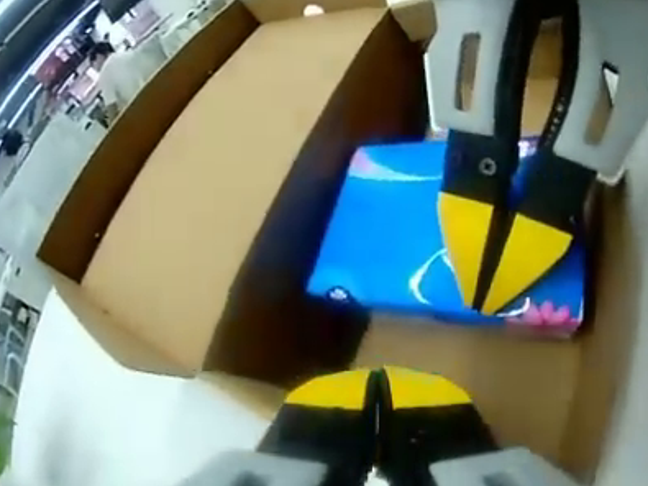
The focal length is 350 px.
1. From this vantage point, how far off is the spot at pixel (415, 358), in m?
0.182 m
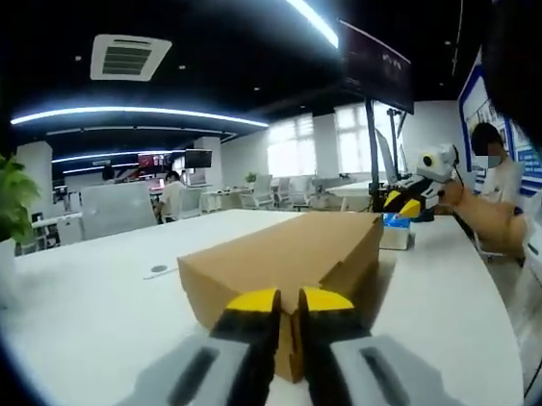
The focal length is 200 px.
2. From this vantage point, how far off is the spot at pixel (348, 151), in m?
4.284 m
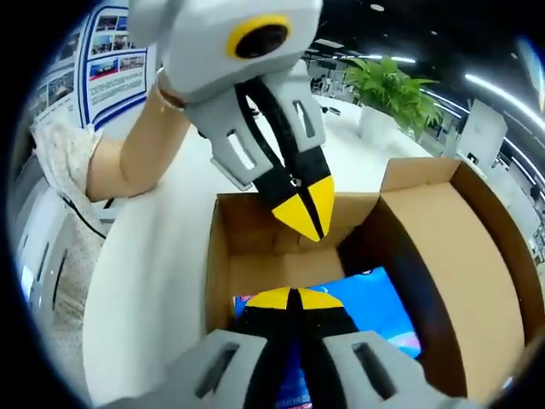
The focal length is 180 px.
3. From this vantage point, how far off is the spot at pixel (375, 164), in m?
0.438 m
